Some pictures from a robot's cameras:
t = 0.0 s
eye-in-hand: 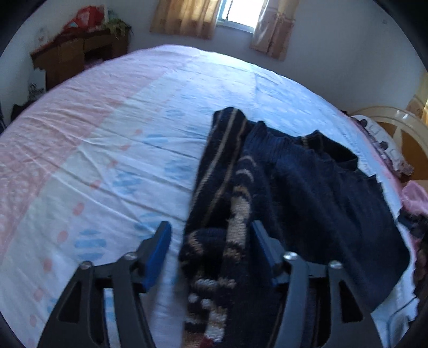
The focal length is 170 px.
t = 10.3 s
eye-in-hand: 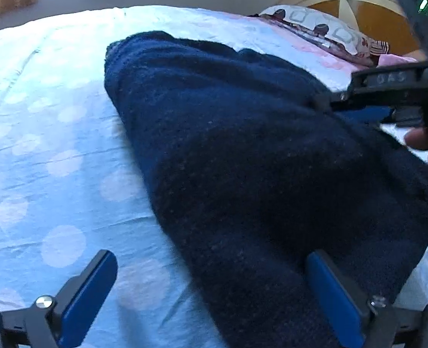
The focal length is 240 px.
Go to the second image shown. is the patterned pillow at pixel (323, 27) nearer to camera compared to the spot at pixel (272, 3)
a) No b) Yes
b
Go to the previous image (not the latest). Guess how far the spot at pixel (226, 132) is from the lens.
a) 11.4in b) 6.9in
b
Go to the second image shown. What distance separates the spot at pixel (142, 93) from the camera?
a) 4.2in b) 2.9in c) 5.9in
c
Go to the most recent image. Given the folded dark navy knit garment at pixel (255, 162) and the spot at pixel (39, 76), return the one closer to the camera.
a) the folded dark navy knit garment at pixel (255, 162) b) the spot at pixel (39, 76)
a
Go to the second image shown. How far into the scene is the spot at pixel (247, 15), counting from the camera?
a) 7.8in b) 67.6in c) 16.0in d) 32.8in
b
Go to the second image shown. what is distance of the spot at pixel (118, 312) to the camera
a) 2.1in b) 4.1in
b
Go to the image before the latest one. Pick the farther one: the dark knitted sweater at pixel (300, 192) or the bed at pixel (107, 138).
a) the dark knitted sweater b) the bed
b
